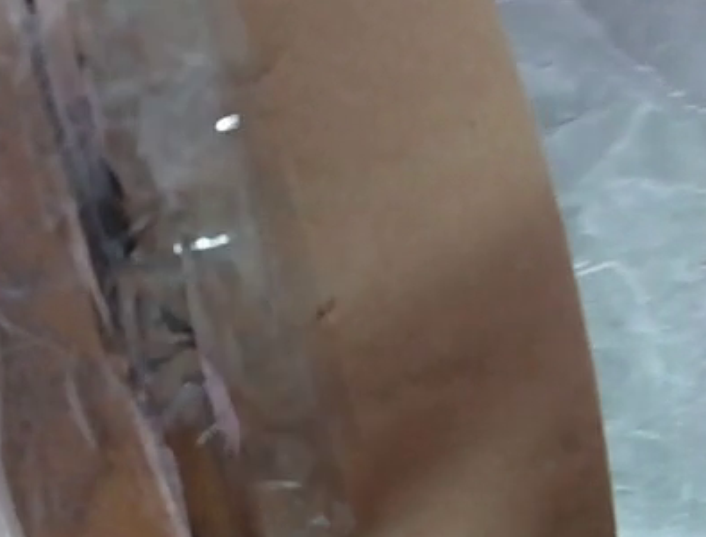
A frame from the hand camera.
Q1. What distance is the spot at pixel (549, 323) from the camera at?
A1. 108 millimeters.

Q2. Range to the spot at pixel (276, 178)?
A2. 98 millimeters.

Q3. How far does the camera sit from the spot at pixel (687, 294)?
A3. 298 millimeters.

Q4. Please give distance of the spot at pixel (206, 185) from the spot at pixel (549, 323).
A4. 53 millimeters.

